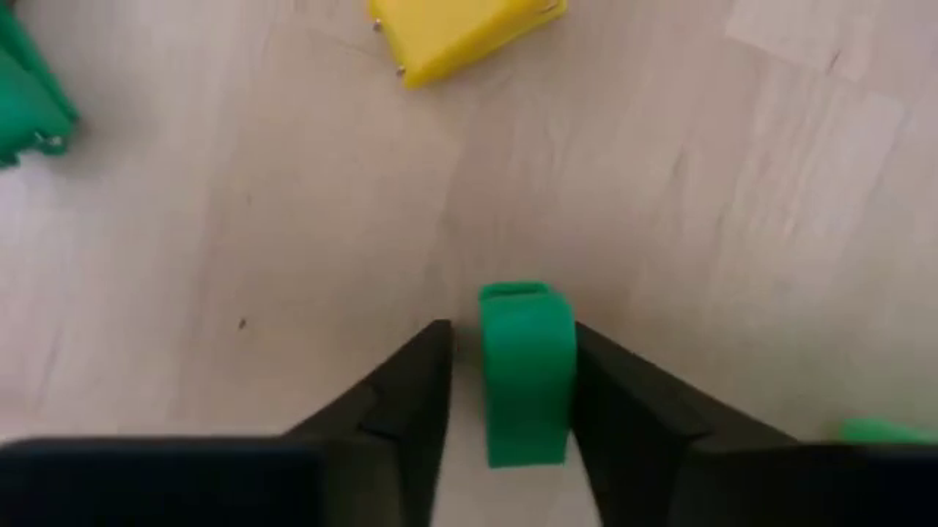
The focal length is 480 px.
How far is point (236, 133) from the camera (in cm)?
9.5
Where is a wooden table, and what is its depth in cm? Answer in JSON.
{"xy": [220, 264], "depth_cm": 9.8}
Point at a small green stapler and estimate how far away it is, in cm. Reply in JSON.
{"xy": [525, 374], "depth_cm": 8.4}
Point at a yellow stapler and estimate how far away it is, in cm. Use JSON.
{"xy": [462, 32], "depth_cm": 8.6}
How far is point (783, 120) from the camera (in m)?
0.10
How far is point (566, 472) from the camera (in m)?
0.11
